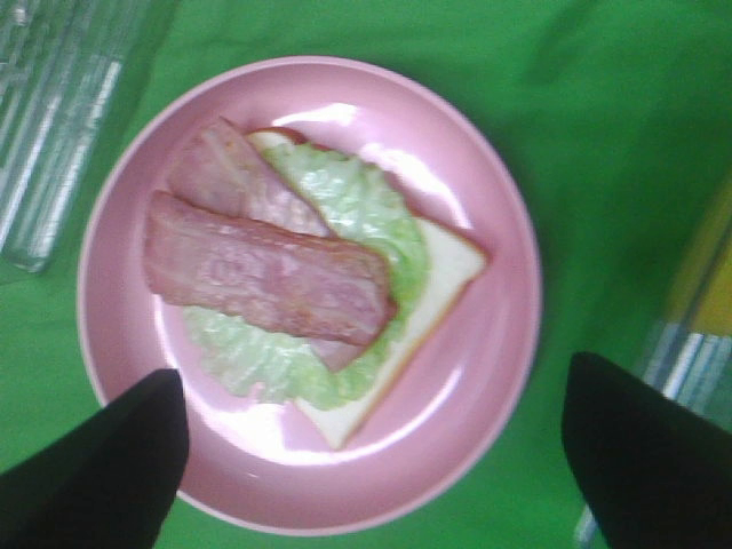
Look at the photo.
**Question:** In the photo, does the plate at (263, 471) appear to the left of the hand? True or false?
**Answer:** True

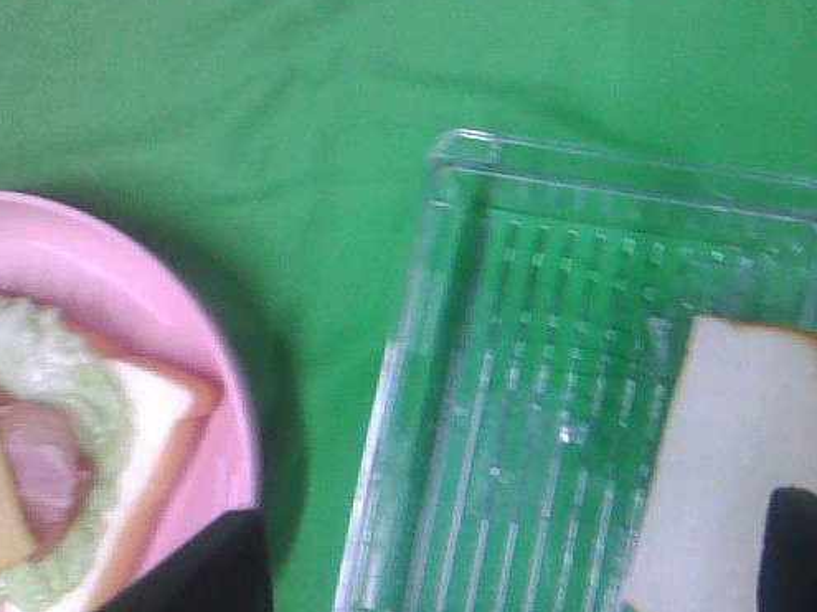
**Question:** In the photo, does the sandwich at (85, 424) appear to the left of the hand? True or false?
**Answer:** True

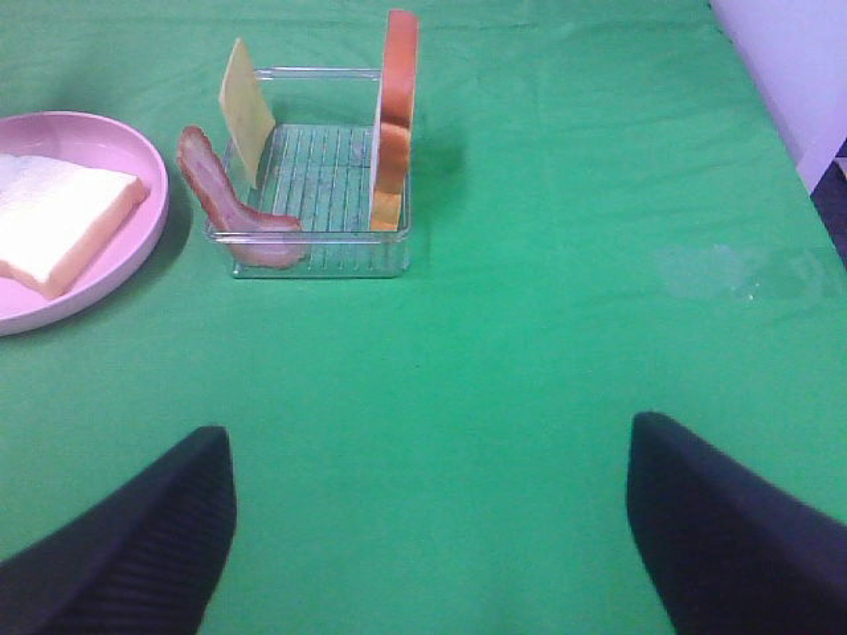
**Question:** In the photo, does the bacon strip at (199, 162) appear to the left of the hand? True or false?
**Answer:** True

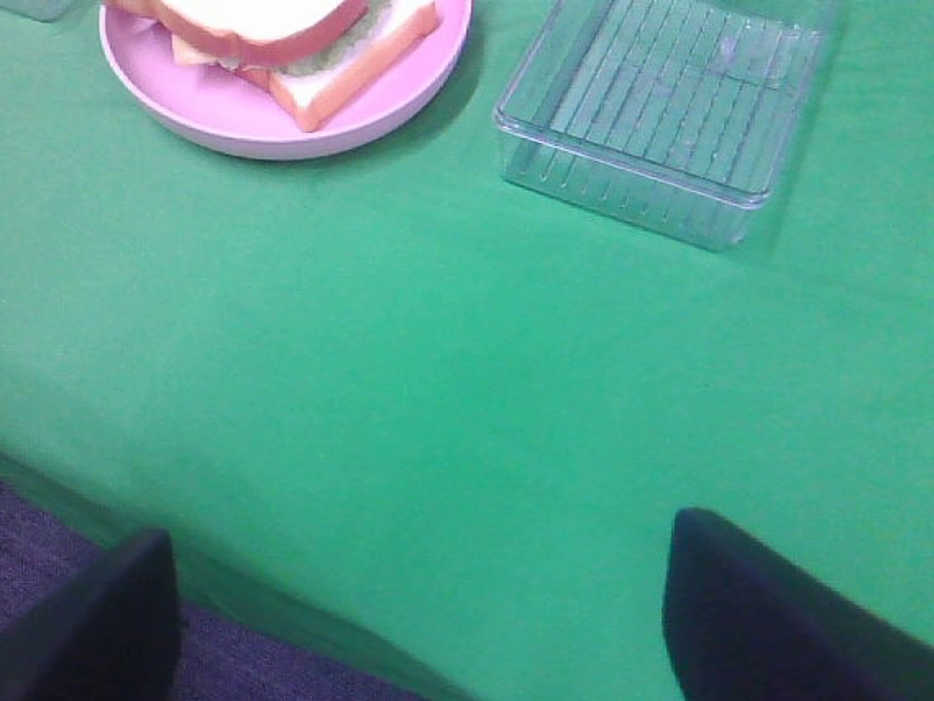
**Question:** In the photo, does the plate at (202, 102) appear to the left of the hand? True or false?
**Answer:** True

